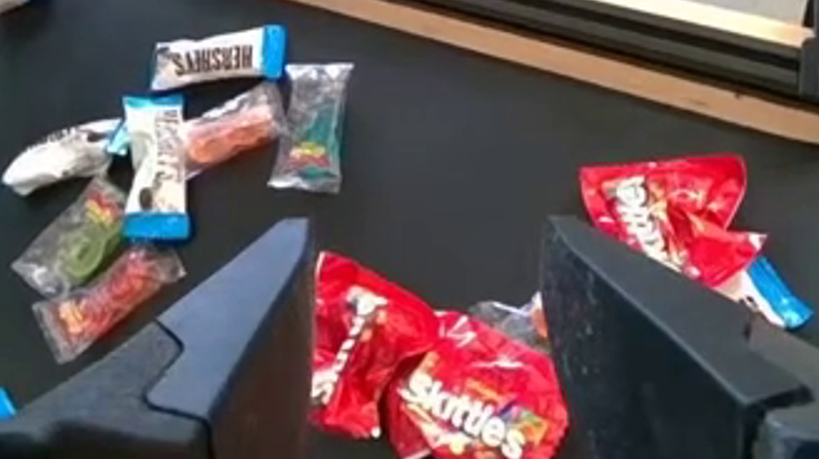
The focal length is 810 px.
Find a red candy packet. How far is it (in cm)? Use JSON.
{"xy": [373, 315], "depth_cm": 35.5}
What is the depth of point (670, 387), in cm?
7.1
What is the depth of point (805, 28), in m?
0.365
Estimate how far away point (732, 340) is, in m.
0.069
